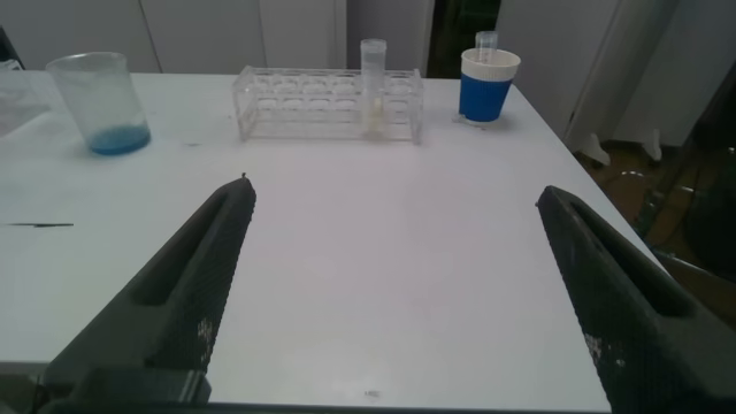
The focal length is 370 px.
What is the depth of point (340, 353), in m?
0.27
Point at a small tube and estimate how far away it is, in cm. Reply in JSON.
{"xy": [372, 45], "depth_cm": 44.6}
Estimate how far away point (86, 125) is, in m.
0.43
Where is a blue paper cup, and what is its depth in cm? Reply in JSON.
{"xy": [487, 78], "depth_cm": 49.2}
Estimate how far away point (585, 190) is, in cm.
42.1
